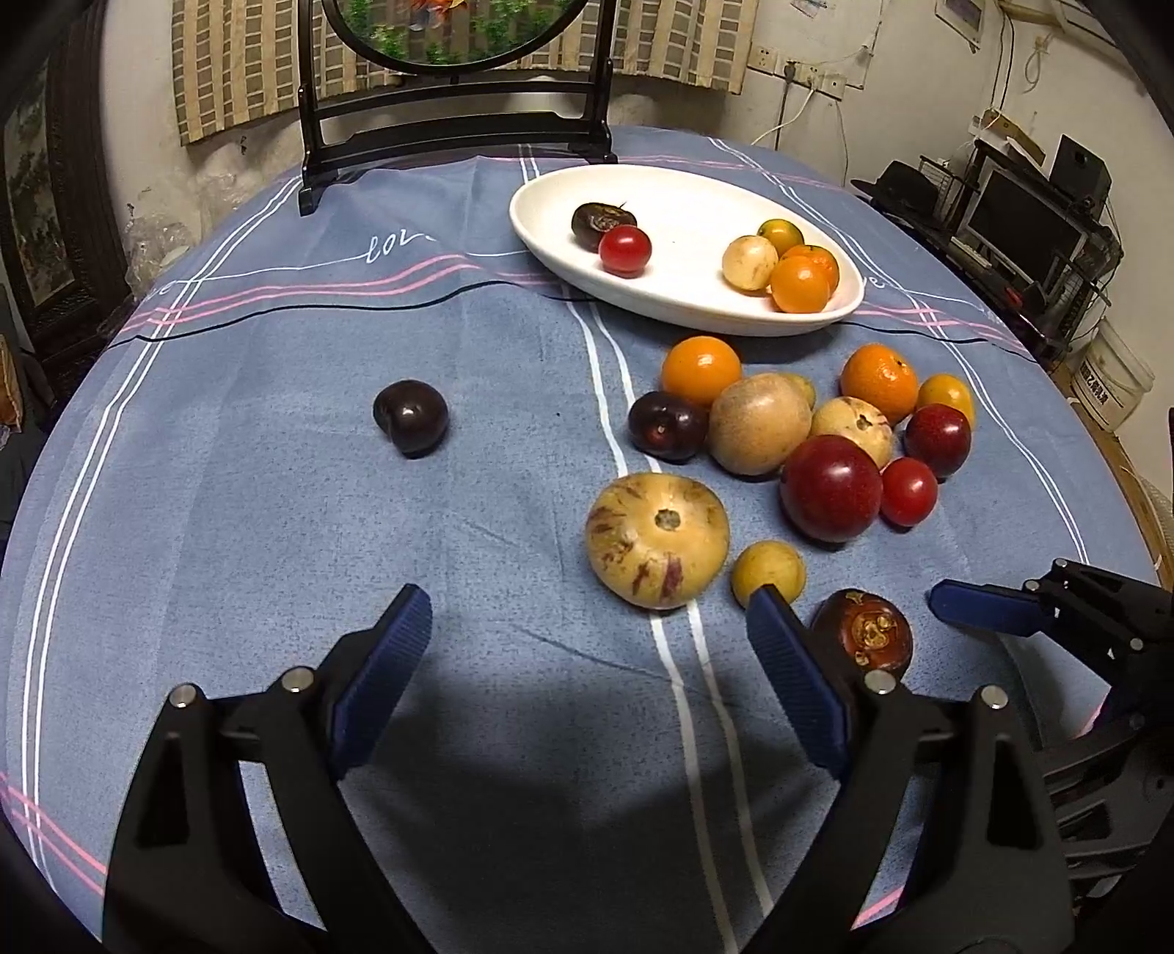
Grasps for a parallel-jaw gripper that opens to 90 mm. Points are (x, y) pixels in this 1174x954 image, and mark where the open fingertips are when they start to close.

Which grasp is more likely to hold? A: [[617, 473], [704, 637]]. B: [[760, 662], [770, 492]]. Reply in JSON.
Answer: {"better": "A", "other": "misses"}

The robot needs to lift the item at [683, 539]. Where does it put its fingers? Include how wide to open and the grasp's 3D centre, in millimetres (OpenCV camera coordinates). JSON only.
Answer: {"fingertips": [[528, 571], [751, 522]], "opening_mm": 81, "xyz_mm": [21, 27, 147]}

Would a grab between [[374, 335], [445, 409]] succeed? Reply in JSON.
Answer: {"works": false, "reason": "finger_hits_object"}

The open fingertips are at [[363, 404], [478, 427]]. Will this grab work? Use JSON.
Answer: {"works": true}

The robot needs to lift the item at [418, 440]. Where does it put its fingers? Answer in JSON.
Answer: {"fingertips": [[354, 443], [472, 405]]}

